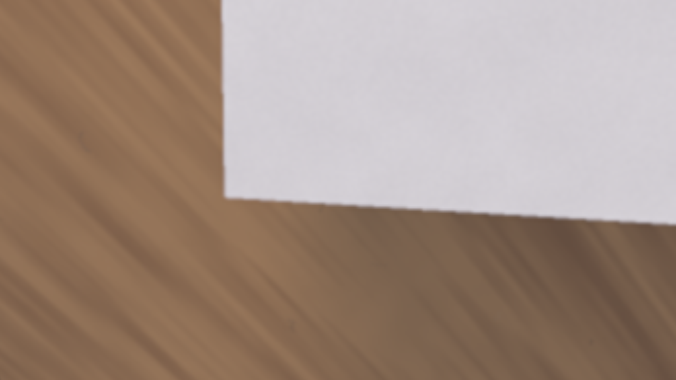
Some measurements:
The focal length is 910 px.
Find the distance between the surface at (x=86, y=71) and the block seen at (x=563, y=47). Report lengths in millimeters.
It's about 115 mm.

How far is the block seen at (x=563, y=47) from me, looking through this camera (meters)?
Maybe 0.126 m.

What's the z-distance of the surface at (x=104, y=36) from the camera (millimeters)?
I'd estimate 198 mm.

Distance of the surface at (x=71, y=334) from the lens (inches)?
Roughly 9.3 in.

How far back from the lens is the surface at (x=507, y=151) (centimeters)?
Around 13.4 cm.

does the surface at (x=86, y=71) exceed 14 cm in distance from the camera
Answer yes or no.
yes

